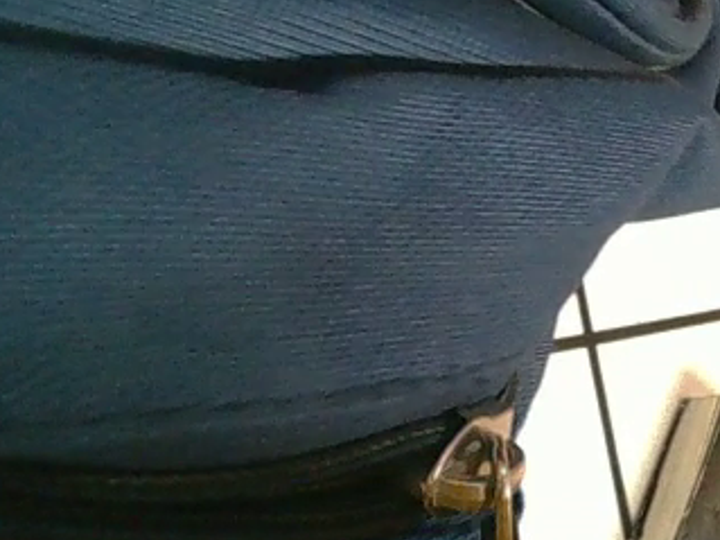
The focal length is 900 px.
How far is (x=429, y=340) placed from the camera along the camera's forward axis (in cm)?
10.4

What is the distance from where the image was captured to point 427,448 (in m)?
0.106

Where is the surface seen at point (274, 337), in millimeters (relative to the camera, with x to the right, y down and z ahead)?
(-9, 7, 95)

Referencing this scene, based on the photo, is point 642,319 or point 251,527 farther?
point 642,319

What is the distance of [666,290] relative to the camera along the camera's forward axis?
264mm

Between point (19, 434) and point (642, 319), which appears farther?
point (642, 319)

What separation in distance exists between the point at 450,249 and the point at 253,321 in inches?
0.95

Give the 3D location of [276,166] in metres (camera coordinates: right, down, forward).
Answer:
(-0.008, -0.010, 0.090)

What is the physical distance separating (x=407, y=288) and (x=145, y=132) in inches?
1.29

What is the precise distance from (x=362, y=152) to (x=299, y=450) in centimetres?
3.4

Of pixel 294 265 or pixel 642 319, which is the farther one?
pixel 642 319

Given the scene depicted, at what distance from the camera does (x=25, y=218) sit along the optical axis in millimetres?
83

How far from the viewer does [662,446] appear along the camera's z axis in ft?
0.825

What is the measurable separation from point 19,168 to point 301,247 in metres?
0.027

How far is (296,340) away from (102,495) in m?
0.024

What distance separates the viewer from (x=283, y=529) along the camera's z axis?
9.8 cm

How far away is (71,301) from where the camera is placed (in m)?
0.086

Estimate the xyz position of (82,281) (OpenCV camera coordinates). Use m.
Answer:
(-0.025, 0.001, 0.086)

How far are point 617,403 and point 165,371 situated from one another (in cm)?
18.4

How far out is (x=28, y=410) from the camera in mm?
88

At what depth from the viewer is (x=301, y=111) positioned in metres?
0.090
